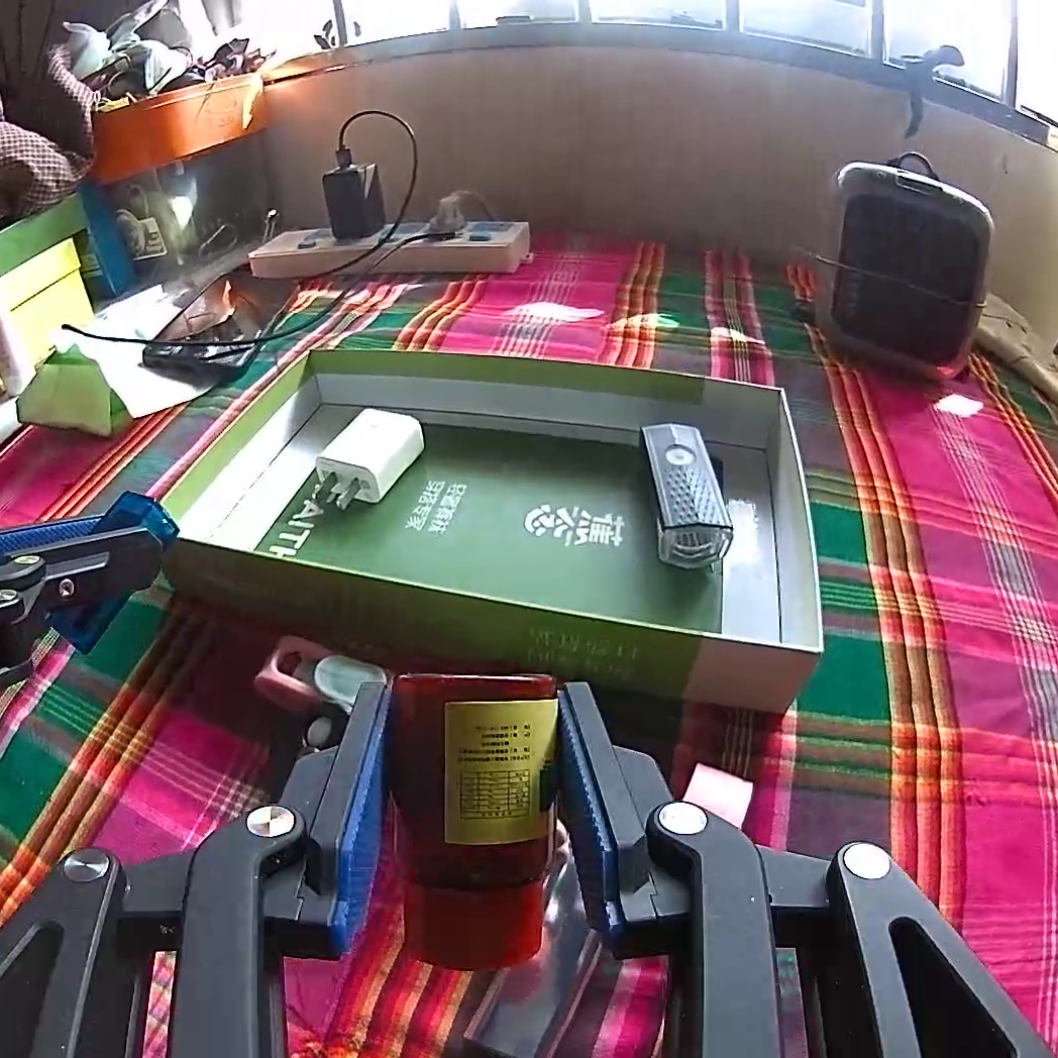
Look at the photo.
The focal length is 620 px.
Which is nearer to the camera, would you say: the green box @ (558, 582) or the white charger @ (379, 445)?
The green box.
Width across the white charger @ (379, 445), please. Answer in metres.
Something like 0.047 m.
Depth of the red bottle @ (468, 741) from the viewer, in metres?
Around 0.096 m.
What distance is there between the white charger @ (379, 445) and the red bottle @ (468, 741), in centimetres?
Around 18.8 cm, point to point.
